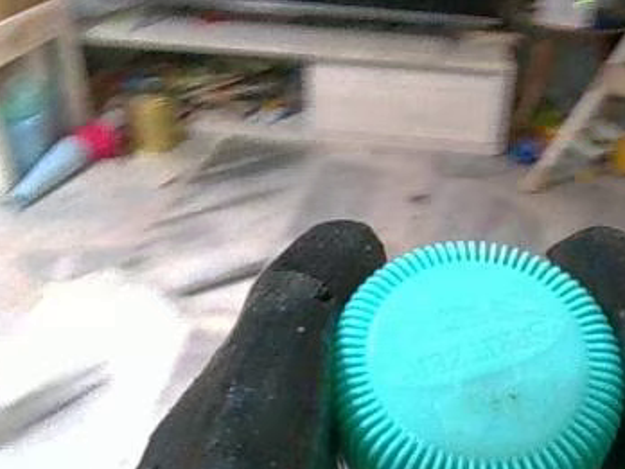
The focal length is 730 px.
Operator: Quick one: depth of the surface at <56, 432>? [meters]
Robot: 1.190 m
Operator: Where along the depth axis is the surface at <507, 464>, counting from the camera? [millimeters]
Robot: 64 mm
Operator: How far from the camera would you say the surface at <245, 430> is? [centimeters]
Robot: 6.3 cm
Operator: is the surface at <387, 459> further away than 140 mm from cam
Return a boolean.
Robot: false
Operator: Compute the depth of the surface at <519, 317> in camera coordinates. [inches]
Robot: 2.8 in
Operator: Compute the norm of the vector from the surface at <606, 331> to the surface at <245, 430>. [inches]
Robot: 1.5 in
